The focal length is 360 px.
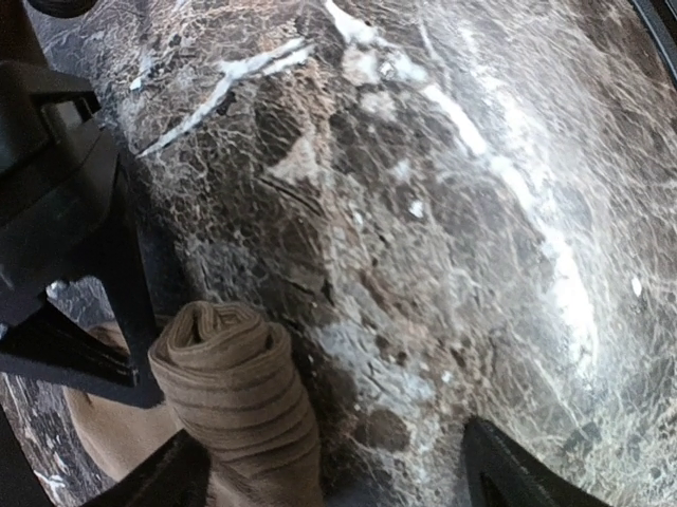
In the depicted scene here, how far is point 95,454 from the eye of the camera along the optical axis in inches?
4.50

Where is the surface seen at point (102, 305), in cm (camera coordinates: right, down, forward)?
(-9.3, 2.1, 12.7)

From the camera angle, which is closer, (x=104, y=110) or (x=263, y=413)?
(x=263, y=413)

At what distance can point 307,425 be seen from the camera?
0.307ft

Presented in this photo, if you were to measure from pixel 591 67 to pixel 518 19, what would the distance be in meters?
0.026

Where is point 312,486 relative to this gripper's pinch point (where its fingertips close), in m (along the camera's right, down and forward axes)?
(-0.008, 0.017, 0.004)

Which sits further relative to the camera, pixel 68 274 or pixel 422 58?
pixel 422 58

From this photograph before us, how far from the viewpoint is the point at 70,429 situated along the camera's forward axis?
14.4cm

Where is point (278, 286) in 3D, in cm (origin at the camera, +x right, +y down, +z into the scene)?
(-1.5, 0.9, 10.6)

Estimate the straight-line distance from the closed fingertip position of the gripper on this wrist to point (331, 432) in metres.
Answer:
0.013

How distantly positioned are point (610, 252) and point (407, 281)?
0.199ft

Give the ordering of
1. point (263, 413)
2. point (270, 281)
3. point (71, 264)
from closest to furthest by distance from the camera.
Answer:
point (71, 264)
point (263, 413)
point (270, 281)

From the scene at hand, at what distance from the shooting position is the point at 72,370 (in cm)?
8.3

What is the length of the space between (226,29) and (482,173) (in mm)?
97

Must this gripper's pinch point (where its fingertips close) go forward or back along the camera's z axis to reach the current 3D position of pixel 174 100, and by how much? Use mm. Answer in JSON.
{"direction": "forward", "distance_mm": 20}

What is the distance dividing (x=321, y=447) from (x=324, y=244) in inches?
2.59

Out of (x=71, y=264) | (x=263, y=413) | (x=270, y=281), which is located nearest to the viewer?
(x=71, y=264)

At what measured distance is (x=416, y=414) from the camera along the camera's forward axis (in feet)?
0.323

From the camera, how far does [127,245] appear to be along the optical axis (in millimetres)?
71

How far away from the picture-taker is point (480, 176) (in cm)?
9.0

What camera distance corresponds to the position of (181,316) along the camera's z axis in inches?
3.69

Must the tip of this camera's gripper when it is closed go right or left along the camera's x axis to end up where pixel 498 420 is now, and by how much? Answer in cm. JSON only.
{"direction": "right", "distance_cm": 4.8}

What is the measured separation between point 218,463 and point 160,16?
6.30 inches

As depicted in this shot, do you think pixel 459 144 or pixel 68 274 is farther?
pixel 459 144

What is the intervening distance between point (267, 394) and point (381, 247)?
0.161 ft

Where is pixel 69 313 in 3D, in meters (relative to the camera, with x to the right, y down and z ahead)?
(-0.118, 0.026, 0.134)

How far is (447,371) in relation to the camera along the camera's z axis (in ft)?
0.313
